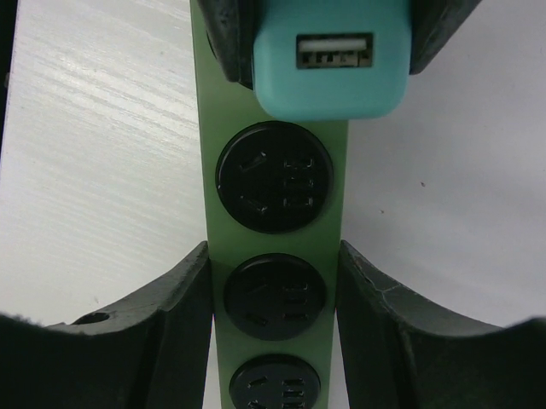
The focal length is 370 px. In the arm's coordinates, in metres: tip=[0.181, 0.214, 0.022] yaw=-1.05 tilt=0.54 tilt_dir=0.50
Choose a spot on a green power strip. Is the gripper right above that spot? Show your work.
Green power strip: at (206, 143)
Spot straight below the gripper: (274, 247)
Offset right in the image ≈ -0.021 m
Offset up in the image ≈ 0.046 m
Image right, in the arm's axes = (cos(yaw), sin(yaw)) = (cos(-1.05), sin(-1.05)) = (0.498, -0.867)
Image up, in the arm's axes = (-sin(yaw), cos(yaw)) = (0.867, 0.498)
Move = offset right · image right + offset up · image up = -0.021 · (0.498, -0.867) + 0.046 · (0.867, 0.498) = (0.029, 0.041) m
Goal = tip + move = (0.181, 0.214) + (0.029, 0.041) = (0.210, 0.255) m
Distance to move = √(0.029² + 0.041²) = 0.050 m
Lined up (within 0.02 m)? 0.050 ≥ 0.02, so no
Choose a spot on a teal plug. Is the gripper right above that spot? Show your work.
Teal plug: at (331, 76)
Spot straight below the gripper: (274, 247)
Offset right in the image ≈ 0.009 m
Offset up in the image ≈ 0.066 m
Image right, in the arm's axes = (cos(yaw), sin(yaw)) = (cos(-1.05), sin(-1.05)) = (0.498, -0.867)
Image up, in the arm's axes = (-sin(yaw), cos(yaw)) = (0.867, 0.498)
Move = offset right · image right + offset up · image up = 0.009 · (0.498, -0.867) + 0.066 · (0.867, 0.498) = (0.062, 0.025) m
Goal = tip + move = (0.181, 0.214) + (0.062, 0.025) = (0.243, 0.239) m
Distance to move = √(0.062² + 0.025²) = 0.067 m
Lined up (within 0.02 m)? 0.067 ≥ 0.02, so no
